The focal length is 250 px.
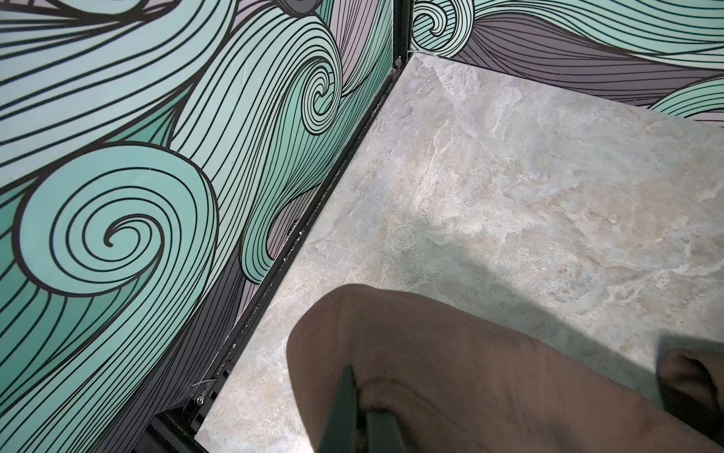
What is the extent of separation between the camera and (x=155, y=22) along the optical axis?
0.19 metres

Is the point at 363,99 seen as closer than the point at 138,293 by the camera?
No

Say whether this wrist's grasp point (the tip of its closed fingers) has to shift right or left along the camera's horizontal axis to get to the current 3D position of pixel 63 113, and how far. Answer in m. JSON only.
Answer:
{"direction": "left", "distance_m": 0.191}

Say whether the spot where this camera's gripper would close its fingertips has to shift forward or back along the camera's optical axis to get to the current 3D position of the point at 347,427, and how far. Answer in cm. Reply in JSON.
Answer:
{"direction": "back", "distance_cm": 2.9}

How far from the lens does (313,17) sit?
317 mm

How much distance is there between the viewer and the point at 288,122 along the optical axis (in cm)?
35.4

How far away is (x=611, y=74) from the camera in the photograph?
42.2cm

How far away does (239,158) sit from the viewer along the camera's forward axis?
0.996ft

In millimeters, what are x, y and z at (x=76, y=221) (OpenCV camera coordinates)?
(-213, -8, 193)

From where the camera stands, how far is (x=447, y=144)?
0.43 metres

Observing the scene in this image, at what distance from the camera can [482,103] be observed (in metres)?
0.46

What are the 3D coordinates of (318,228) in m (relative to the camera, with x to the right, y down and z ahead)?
(-0.061, -0.006, 0.407)

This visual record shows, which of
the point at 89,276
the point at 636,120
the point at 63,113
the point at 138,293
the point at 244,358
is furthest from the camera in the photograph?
the point at 636,120

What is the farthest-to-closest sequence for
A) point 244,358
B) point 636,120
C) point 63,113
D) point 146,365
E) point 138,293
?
point 636,120, point 244,358, point 146,365, point 138,293, point 63,113

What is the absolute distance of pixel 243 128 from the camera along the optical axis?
292 millimetres

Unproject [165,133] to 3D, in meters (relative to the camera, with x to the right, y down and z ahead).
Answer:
(-0.168, -0.082, 0.224)

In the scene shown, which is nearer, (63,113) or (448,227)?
(63,113)

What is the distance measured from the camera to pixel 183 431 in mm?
345

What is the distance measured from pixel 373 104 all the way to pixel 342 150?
0.416 ft

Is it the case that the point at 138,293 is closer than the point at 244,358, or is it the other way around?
the point at 138,293

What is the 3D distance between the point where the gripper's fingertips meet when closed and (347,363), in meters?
0.007

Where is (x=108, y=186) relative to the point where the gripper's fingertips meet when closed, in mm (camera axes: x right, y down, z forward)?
(-196, -86, 107)

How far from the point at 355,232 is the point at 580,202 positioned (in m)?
0.33

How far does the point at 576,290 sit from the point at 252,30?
0.48 metres

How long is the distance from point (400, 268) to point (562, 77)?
0.45 m

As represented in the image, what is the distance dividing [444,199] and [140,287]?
39.7 centimetres

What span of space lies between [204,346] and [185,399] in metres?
0.08
